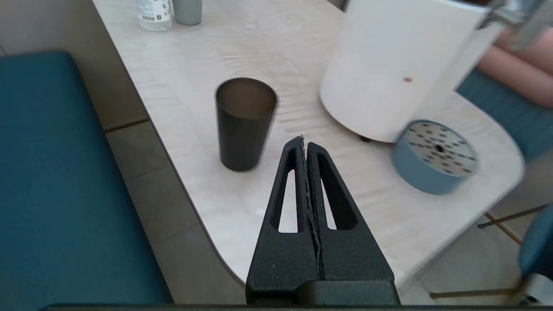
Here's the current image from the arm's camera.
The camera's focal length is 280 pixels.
**Question:** How far apart, point to point, are the cup @ x=245, y=123 and pixel x=501, y=269?
[A] 135in
[B] 67in
**Answer:** B

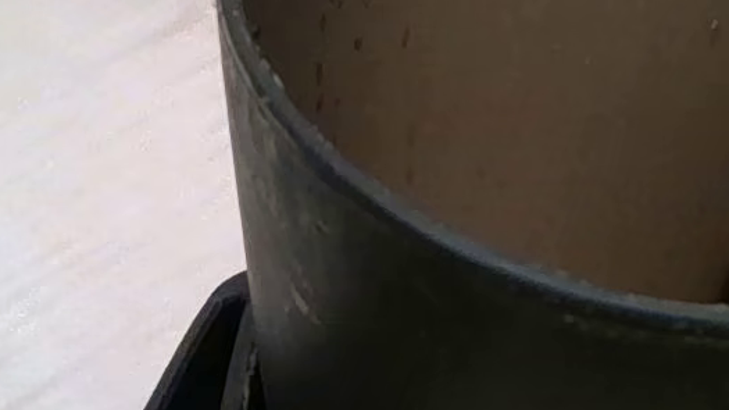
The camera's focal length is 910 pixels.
**Question:** How far apart, point to point, are pixel x=700, y=42 and pixel x=571, y=74 (inches)? Roughly is fine.
**Answer:** 1in

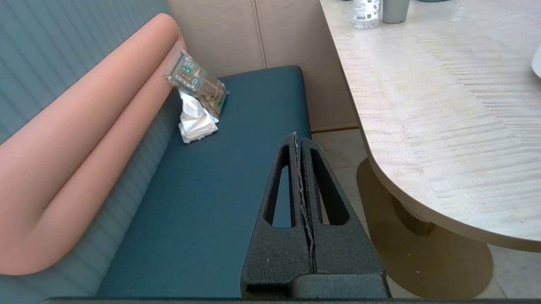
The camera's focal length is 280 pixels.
**Question:** How far apart, point to point, are the blue bench @ x=203, y=202 and pixel x=510, y=108?
[A] 15in
[B] 29in
**Answer:** B

